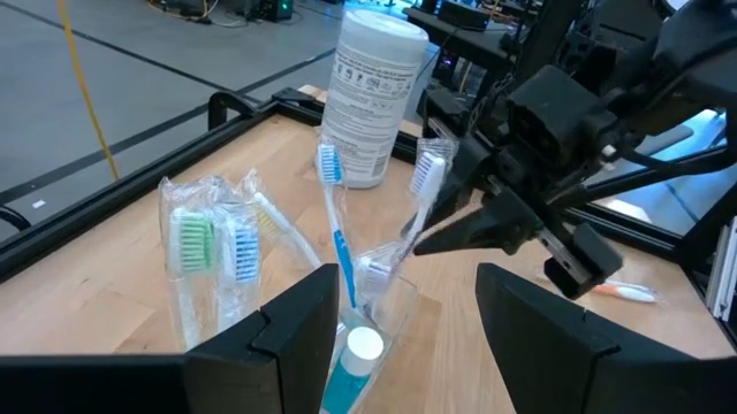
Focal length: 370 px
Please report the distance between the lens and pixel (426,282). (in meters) 0.41
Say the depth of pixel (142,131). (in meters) 1.96
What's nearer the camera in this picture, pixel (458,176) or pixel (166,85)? pixel (458,176)
